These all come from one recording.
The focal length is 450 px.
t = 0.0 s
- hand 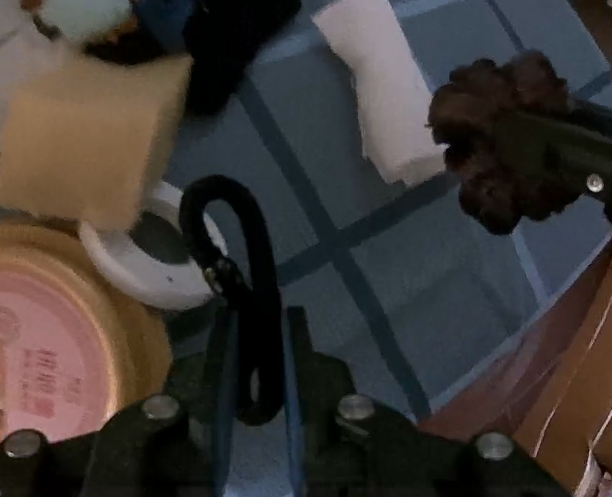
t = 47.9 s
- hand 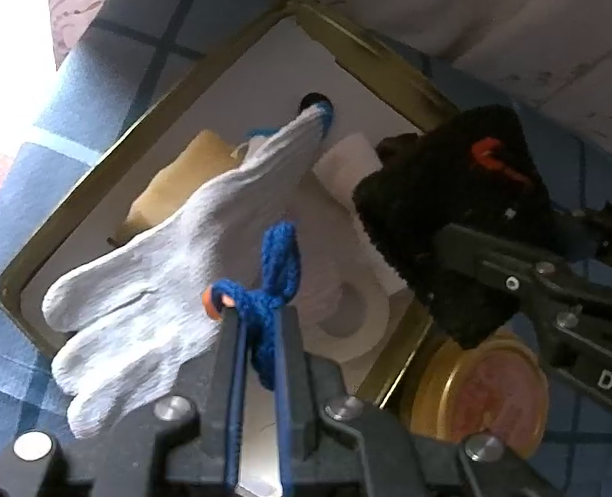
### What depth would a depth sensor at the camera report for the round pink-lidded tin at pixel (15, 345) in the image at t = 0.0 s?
~129 mm

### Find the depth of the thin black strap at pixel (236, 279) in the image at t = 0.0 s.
~118 mm

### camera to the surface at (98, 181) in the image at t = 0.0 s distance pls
~136 mm

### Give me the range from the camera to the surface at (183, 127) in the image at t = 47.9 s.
~271 mm

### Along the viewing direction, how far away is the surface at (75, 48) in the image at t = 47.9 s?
~269 mm

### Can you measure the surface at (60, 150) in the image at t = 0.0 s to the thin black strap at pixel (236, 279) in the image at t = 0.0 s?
~74 mm

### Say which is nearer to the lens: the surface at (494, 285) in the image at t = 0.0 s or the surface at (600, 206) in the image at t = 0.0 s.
the surface at (494, 285) in the image at t = 0.0 s

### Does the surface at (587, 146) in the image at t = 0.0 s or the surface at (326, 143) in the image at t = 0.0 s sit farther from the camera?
the surface at (326, 143) in the image at t = 0.0 s

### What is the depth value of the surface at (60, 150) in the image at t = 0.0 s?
~129 mm

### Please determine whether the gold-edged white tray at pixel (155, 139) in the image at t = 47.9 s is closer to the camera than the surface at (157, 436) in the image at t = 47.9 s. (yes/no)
no

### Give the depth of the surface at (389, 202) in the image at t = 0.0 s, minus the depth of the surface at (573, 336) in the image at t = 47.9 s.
121 mm

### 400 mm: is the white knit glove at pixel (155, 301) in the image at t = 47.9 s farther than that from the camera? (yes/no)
no

